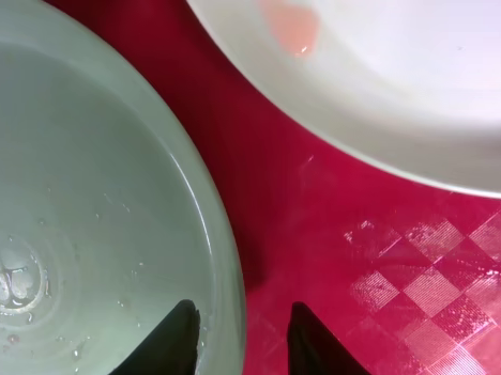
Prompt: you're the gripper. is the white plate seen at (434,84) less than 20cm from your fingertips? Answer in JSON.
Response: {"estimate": true}

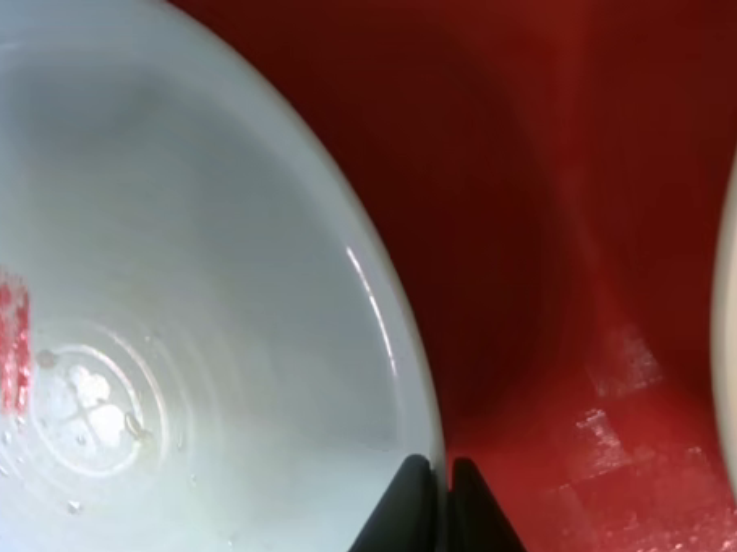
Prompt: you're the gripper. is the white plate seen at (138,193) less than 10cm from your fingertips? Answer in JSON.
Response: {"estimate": true}

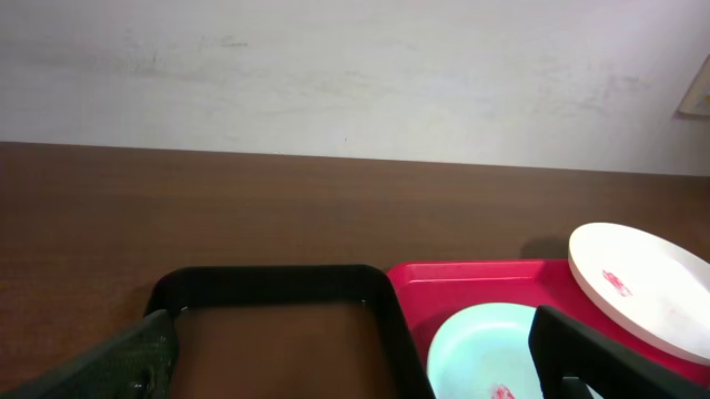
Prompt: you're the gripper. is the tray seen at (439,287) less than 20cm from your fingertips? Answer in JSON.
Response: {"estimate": false}

